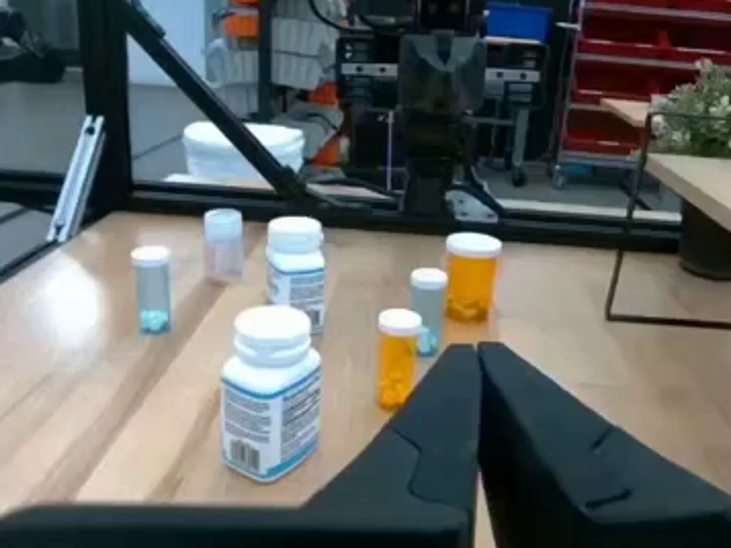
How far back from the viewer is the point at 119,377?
450 millimetres

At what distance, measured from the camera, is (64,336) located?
0.498 meters

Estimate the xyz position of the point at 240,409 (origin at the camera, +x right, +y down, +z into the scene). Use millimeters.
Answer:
(-63, 70, 347)

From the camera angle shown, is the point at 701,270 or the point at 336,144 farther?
the point at 336,144

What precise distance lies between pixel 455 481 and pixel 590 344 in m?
0.495

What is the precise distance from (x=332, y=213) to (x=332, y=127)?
2.484 m

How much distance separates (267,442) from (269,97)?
257.9 centimetres

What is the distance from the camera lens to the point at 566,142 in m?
4.378

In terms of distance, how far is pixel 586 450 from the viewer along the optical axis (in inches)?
2.66

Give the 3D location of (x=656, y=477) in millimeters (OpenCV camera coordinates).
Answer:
(28, 19, 61)

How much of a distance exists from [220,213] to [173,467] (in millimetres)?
277

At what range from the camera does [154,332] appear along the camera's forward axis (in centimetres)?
51.1

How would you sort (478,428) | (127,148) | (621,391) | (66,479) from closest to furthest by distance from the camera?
(478,428), (66,479), (621,391), (127,148)

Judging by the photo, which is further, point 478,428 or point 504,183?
point 504,183

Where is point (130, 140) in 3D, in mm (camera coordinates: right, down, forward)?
(-262, -150, 755)

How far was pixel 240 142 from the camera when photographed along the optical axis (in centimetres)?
73.9

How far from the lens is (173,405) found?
0.422 metres

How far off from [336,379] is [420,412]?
0.386 m

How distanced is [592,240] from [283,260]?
1.337ft

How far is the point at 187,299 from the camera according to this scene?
1.867 ft

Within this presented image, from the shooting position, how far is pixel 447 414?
0.077m

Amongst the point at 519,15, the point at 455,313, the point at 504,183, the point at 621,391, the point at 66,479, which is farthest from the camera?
the point at 504,183

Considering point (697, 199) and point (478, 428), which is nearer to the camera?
point (478, 428)
